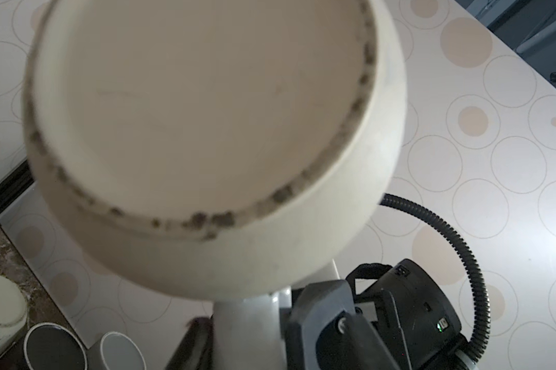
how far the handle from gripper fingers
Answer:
0.5 in.
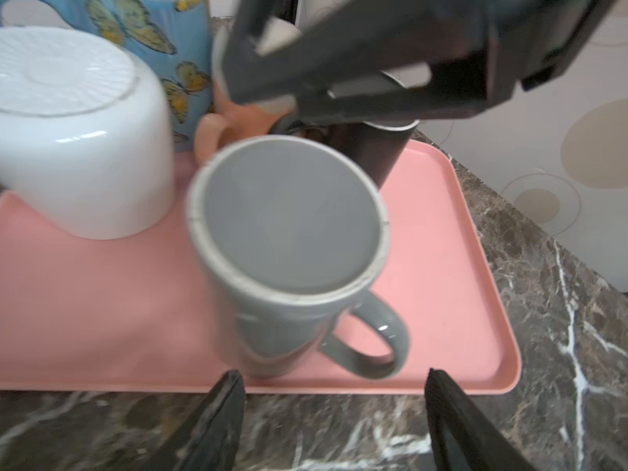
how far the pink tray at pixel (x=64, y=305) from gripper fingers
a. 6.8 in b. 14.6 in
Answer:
a
